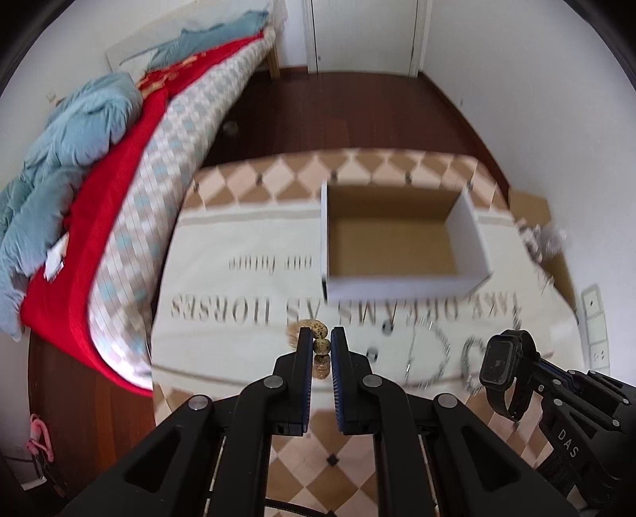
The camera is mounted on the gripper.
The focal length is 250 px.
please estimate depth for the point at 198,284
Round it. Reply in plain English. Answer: Maybe 30 centimeters.
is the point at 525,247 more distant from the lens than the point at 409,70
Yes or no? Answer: no
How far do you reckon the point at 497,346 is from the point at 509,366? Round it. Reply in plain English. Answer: About 2 centimeters.
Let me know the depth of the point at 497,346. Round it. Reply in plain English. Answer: The point at 497,346 sits about 13 centimeters away.
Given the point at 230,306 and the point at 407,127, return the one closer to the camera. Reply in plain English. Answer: Closer: the point at 230,306
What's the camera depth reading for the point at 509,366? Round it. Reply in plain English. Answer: 12 centimeters or so.
